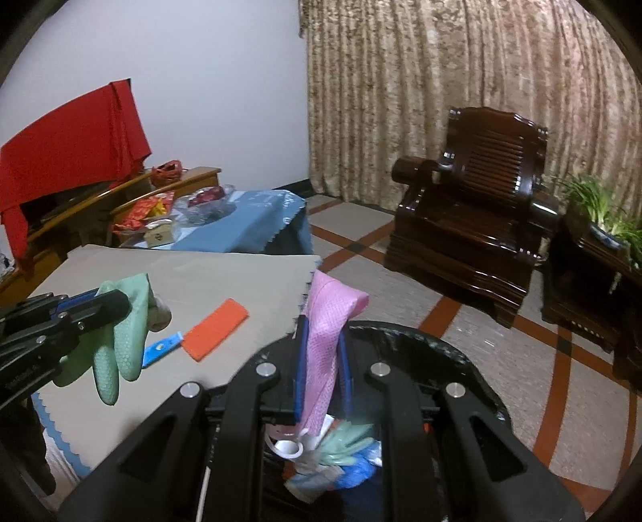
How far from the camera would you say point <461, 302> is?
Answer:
Approx. 108.3 centimetres
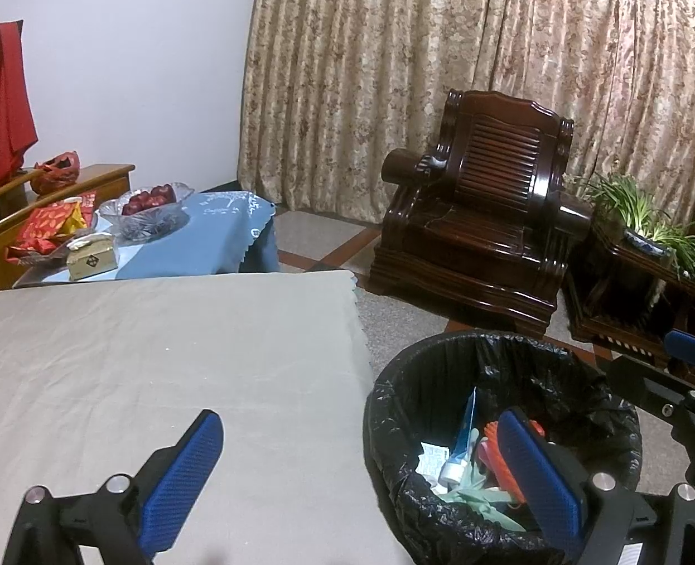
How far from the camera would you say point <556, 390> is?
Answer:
Approx. 41.7 centimetres
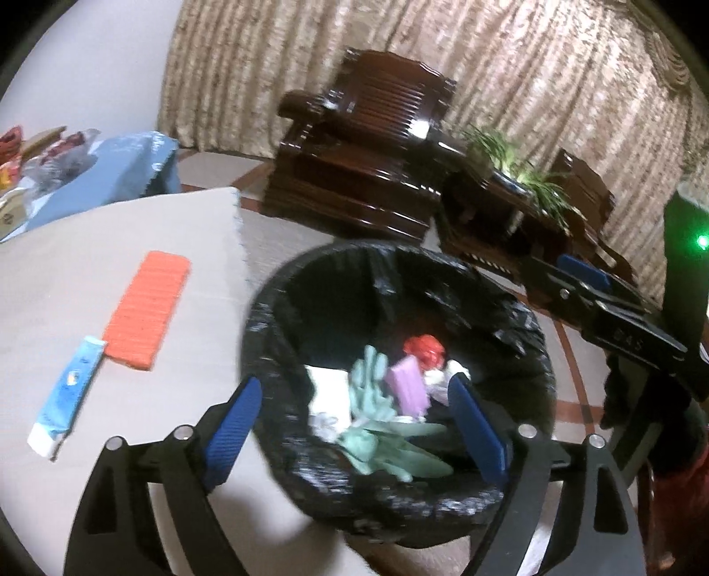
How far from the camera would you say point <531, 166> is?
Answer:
Approx. 123.8 centimetres
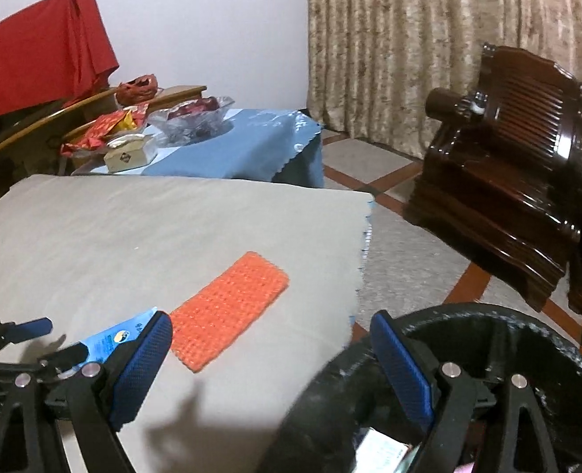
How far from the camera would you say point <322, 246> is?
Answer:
Approx. 33.6 centimetres
